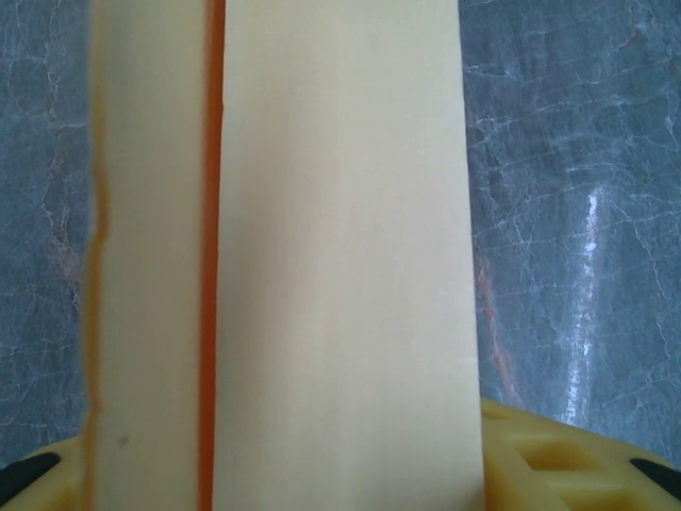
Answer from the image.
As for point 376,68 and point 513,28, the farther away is point 513,28.
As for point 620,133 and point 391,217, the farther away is point 620,133.
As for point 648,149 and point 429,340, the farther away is point 648,149.
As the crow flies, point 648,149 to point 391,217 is 0.164 m.
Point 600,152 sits 0.168 m from the camera.
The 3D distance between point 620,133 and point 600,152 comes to 0.012 m.
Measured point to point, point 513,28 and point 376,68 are 0.150 m apart.
